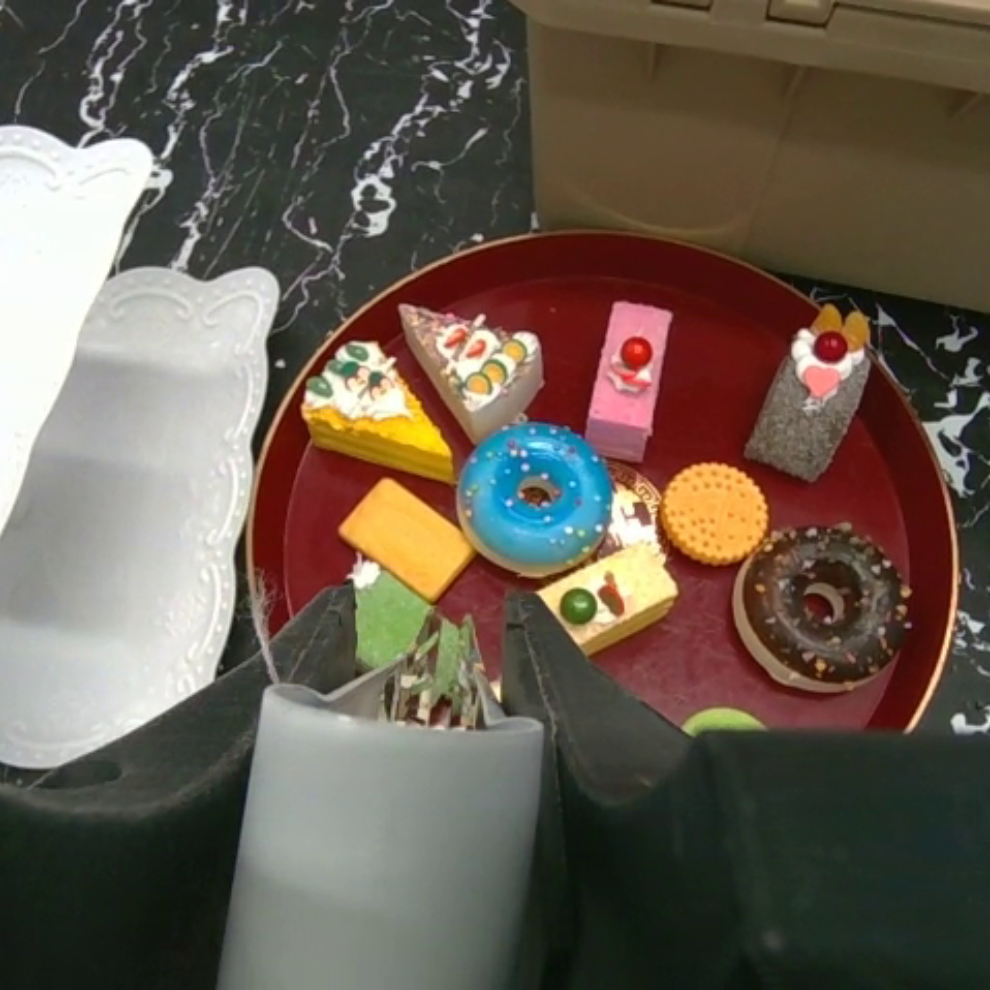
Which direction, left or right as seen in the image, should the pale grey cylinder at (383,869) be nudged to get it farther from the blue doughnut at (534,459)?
left
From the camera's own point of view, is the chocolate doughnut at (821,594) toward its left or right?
right
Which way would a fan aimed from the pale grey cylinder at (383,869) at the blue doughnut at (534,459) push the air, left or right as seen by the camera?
right
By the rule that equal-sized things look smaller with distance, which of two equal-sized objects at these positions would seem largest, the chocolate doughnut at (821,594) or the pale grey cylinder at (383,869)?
the pale grey cylinder
